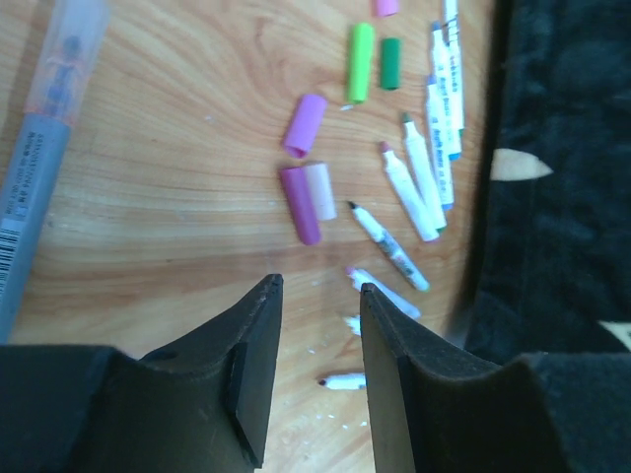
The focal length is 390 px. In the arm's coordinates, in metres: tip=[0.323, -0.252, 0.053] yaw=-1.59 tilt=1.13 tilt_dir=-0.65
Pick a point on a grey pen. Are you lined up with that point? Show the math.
Grey pen: at (77, 25)
Where the gripper would land, going straight down: (244, 275)
Error right in the picture ≈ -0.073 m
Error up in the picture ≈ 0.081 m
Picture right, in the arm's axes = (cos(yaw), sin(yaw)) = (cos(-1.59), sin(-1.59)) = (-0.019, -1.000)
Picture up, in the arm's axes = (-sin(yaw), cos(yaw)) = (1.000, -0.019)
Move = error right × picture right + error up × picture up = -0.073 × (-0.019, -1.000) + 0.081 × (1.000, -0.019) = (0.082, 0.071) m
Goal = tip + move = (0.323, -0.252) + (0.082, 0.071) = (0.405, -0.181) m
Distance to move = √(0.082² + 0.071²) = 0.108 m
Lined up (within 0.02 m)? 0.108 ≥ 0.02, so no
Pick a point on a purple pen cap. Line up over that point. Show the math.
Purple pen cap: at (310, 110)
Where the gripper would land, going straight down: (244, 275)
Error right in the picture ≈ 0.029 m
Error up in the picture ≈ 0.079 m
Picture right, in the arm's axes = (cos(yaw), sin(yaw)) = (cos(-1.59), sin(-1.59)) = (-0.019, -1.000)
Picture up, in the arm's axes = (-sin(yaw), cos(yaw)) = (1.000, -0.019)
Move = error right × picture right + error up × picture up = 0.029 × (-0.019, -1.000) + 0.079 × (1.000, -0.019) = (0.078, -0.031) m
Goal = tip + move = (0.323, -0.252) + (0.078, -0.031) = (0.401, -0.283) m
Distance to move = √(0.078² + (-0.031)²) = 0.084 m
Already lined up (within 0.02 m)? 0.084 ≥ 0.02, so no
